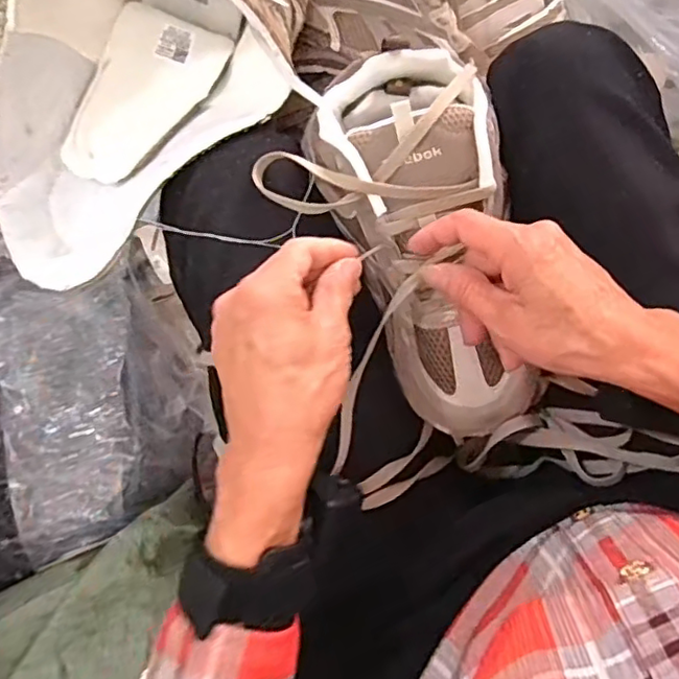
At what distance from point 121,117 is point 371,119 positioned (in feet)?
0.579

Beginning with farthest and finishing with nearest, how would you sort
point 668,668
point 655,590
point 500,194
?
1. point 500,194
2. point 655,590
3. point 668,668

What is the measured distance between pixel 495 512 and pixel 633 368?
17.8 cm

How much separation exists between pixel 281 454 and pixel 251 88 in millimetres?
235

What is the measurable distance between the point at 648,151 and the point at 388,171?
0.153m

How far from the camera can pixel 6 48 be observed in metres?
0.360

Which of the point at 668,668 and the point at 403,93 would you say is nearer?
the point at 668,668

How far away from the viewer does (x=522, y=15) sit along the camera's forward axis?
49.7cm

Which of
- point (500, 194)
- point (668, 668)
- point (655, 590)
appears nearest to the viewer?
point (668, 668)

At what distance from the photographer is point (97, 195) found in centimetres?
42.1

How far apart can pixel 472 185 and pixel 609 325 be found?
114 mm

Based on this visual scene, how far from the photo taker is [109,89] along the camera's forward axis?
41.8cm

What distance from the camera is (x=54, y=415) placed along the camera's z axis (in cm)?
64.4

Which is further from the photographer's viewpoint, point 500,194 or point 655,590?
point 500,194

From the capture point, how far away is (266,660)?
29.7 cm

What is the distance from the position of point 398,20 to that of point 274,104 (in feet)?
0.433

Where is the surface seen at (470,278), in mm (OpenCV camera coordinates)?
(70, -34, 316)

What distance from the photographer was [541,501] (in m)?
0.423

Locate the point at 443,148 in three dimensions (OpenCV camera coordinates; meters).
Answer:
(0.060, -0.110, 0.332)

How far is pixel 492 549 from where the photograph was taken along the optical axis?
42.0cm

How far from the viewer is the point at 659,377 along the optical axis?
27.3 centimetres

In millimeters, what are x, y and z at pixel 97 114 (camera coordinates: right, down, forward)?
(-165, -159, 419)
